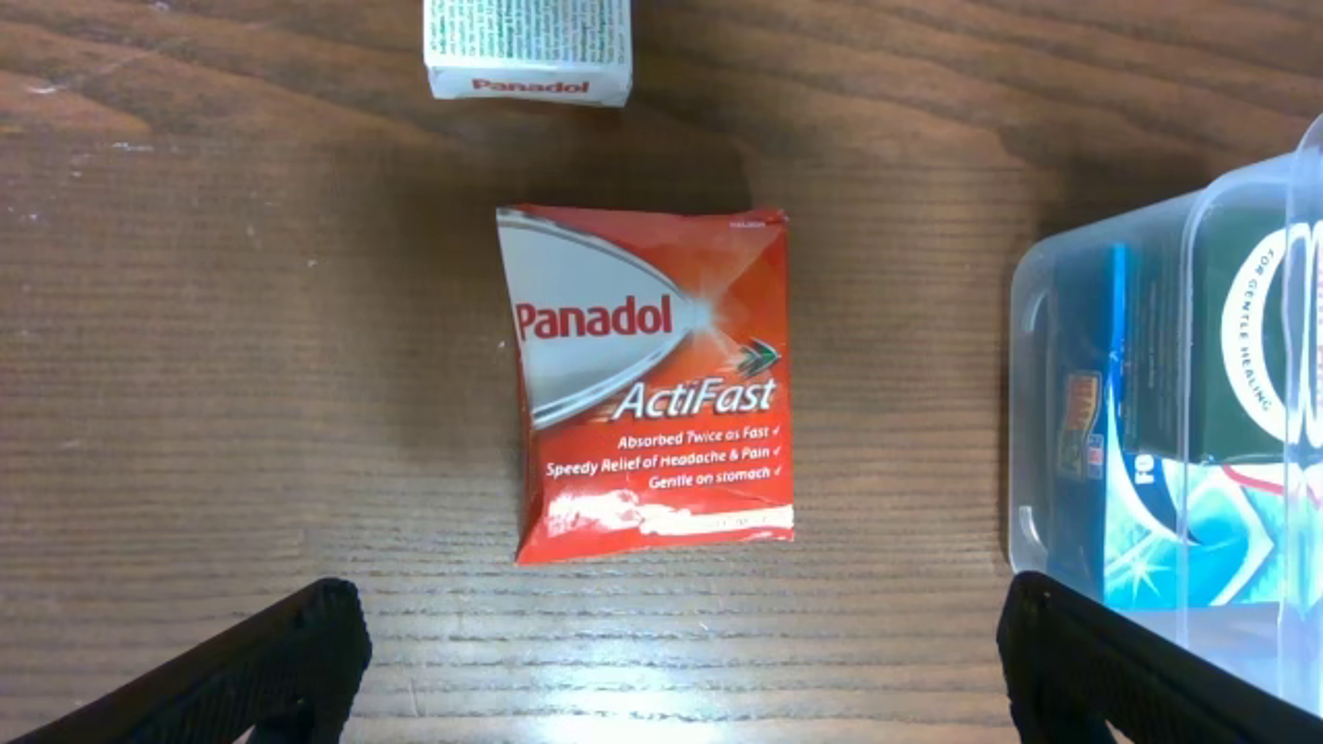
- Tell me the width of the red packet seen at (x=645, y=290) in the real world. Give it in mm. Return JSON.
- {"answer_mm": 63}
- From where this photo was taken, how far away is the red packet seen at (x=645, y=290) (mm)? Return JSON.
- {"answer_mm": 154}
- Give the depth of the dark green Zam-Buk box seen at (x=1237, y=339) relative to the camera. Give it in mm. Return JSON.
- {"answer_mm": 156}
- Please determine how far apart the dark green Zam-Buk box seen at (x=1237, y=339) and the red packet seen at (x=645, y=290) are. Give it in mm. Return JSON.
- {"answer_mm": 139}
